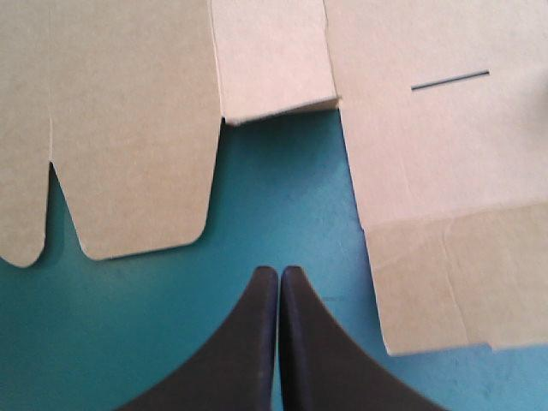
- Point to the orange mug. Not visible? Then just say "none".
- none
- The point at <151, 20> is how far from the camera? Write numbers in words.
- forty-one centimetres
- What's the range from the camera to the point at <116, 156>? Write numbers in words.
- thirty-nine centimetres
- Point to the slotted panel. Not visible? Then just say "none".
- <428, 154>
